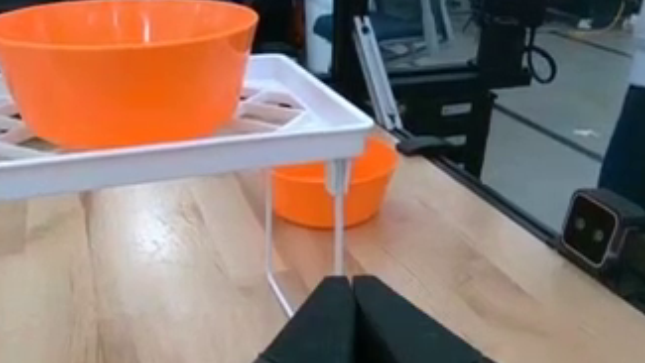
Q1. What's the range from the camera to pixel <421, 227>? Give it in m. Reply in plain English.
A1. 0.515 m.

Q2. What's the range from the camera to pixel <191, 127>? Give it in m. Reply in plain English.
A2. 0.263 m.

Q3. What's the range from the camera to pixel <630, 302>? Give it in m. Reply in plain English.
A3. 0.430 m.

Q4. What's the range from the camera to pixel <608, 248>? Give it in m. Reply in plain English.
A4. 0.440 m.

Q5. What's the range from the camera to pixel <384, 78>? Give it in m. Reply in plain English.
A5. 0.757 m.

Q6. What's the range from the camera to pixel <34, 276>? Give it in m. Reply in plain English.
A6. 0.433 m.

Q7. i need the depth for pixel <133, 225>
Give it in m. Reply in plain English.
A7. Estimated at 0.505 m.

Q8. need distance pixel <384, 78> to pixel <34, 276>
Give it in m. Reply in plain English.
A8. Around 0.460 m.

